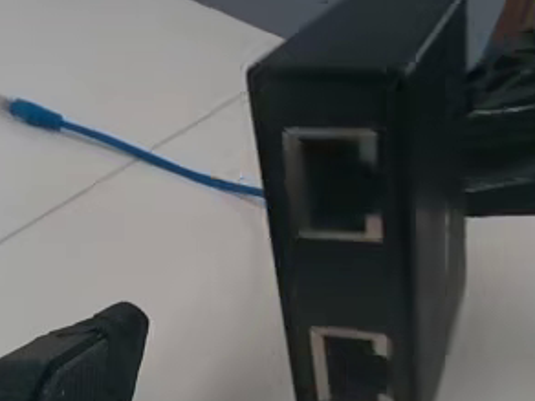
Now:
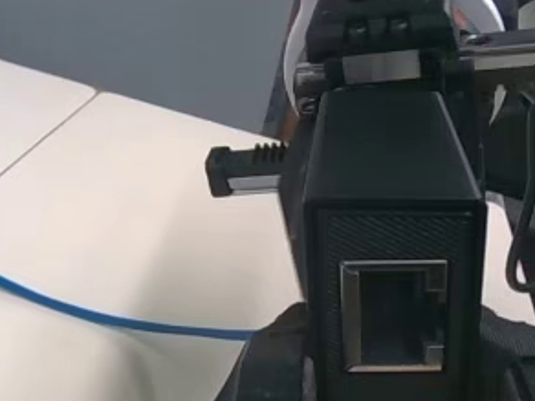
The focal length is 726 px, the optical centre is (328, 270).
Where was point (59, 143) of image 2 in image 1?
hidden
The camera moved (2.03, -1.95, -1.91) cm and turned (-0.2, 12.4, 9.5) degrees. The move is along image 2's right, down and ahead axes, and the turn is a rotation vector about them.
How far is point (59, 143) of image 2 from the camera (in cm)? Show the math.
In image 1: hidden, so can't triangulate
Estimated depth ≈ 52.7 cm
